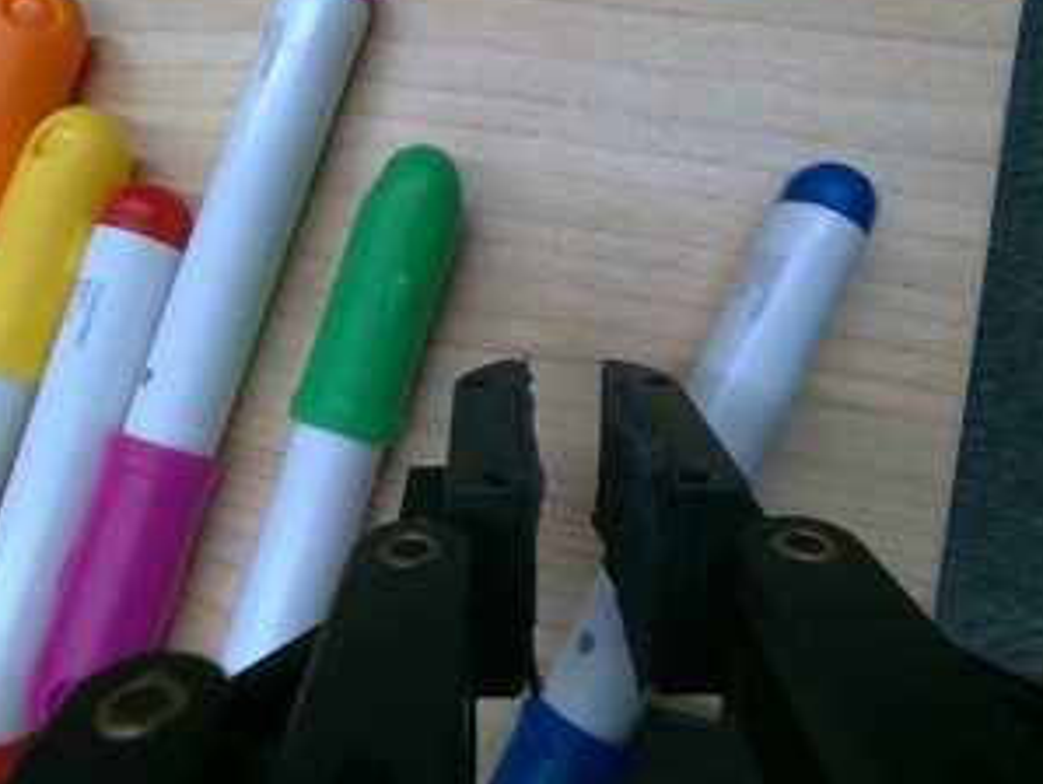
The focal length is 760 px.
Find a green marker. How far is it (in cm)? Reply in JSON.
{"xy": [351, 397], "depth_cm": 11.4}
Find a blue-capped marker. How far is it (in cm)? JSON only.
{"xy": [565, 750], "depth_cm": 10.8}
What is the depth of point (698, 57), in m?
0.131
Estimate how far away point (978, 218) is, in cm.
12.2
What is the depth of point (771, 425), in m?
0.114
